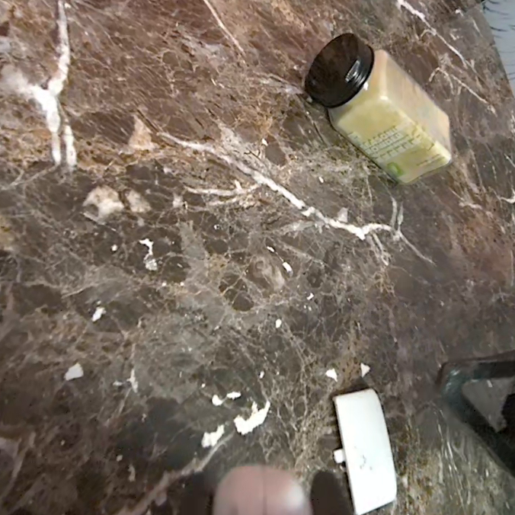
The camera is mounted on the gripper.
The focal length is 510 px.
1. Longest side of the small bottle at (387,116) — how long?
108 mm
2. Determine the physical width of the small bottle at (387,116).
55 mm
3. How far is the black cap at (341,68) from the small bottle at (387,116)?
40 mm
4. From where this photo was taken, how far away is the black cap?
304 mm
